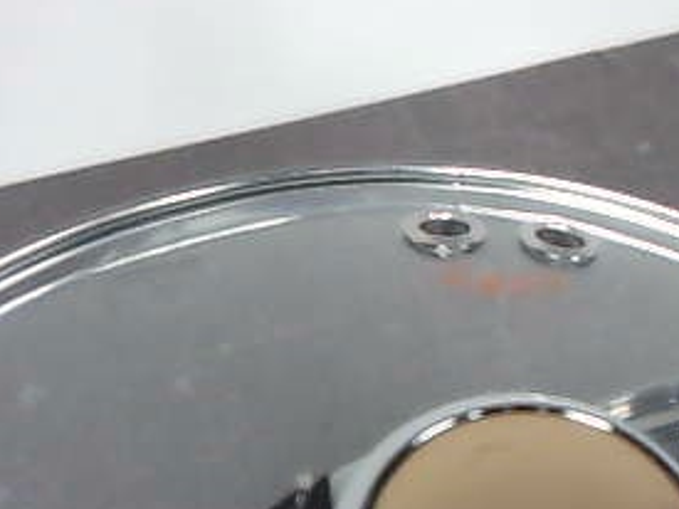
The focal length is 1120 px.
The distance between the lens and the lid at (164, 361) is 19.2 cm.
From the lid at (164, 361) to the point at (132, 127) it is 63.5 cm.
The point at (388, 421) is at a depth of 18.3 cm.
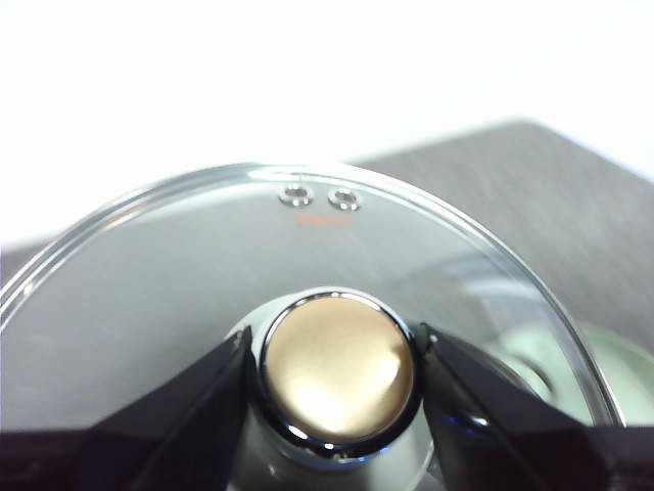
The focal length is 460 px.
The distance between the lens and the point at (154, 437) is 7.7 cm.
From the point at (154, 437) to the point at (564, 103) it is 109.3 cm.
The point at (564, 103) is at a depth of 98.3 cm.
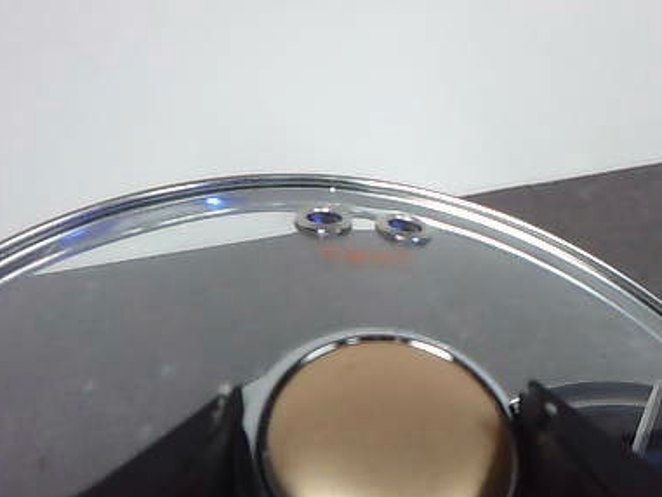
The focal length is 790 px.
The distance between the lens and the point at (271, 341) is 19.2 cm.
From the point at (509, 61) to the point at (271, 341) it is 69.1 cm.
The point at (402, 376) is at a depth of 12.2 cm.
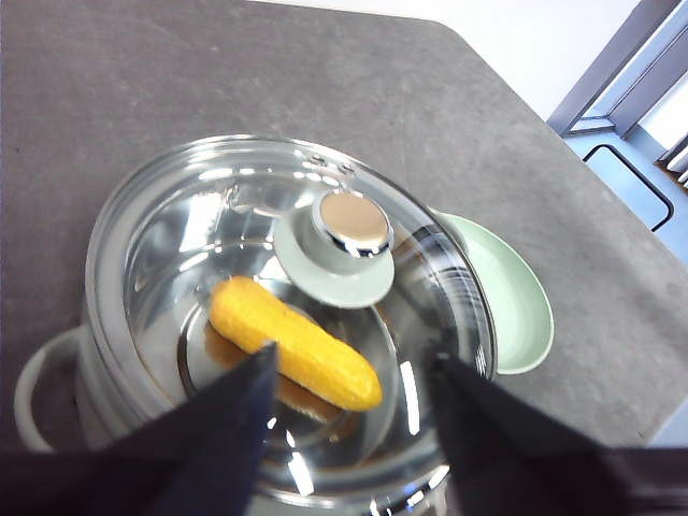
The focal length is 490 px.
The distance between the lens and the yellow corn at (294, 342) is 31.0 cm.
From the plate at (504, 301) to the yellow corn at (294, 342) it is 31.7 cm.
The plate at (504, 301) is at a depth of 54.9 cm.
